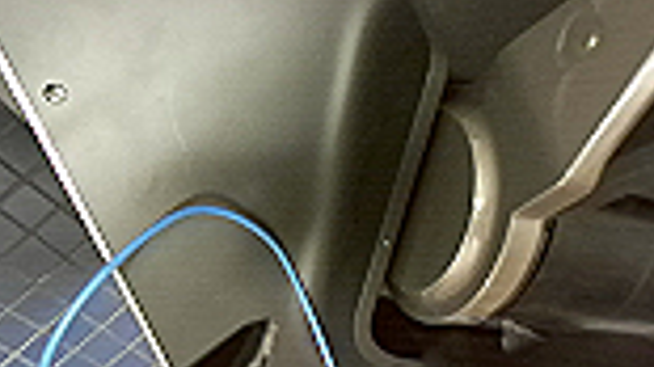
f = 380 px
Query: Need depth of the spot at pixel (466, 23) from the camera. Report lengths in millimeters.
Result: 273 mm
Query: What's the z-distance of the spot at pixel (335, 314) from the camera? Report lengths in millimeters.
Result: 235 mm
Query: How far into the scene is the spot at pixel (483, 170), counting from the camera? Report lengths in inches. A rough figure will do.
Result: 7 in
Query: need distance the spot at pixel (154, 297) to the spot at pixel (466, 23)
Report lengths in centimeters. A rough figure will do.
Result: 27 cm
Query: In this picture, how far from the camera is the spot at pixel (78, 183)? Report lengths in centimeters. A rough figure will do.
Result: 19 cm
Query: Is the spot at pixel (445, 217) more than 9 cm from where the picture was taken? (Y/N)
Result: Y
